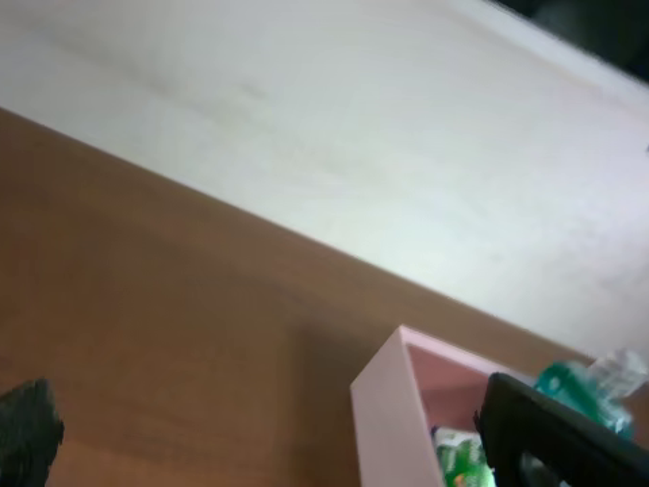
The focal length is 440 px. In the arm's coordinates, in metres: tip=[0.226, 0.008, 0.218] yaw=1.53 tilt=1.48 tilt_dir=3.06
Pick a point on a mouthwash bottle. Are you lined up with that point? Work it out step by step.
Mouthwash bottle: pixel (591, 387)
Where the gripper would land if it went straight down: below the picture
Offset right in the picture: about 0.352 m
Offset up in the picture: about 0.197 m
Picture right, in the arm's axes = (cos(yaw), sin(yaw)) = (cos(1.53), sin(1.53)) = (0.041, 0.999)
Picture up, in the arm's axes = (-sin(yaw), cos(yaw)) = (-0.999, 0.041)
Move = offset right * picture right + offset up * picture up = 0.352 * (0.041, 0.999) + 0.197 * (-0.999, 0.041) = (-0.182, 0.360) m
New position = tip + move = (0.226, 0.008) + (-0.182, 0.360) = (0.044, 0.368) m
Distance to move = sqrt((-0.182)^2 + 0.360^2) = 0.403 m
Lined up (within 0.02 m)? 0.403 >= 0.02, so no
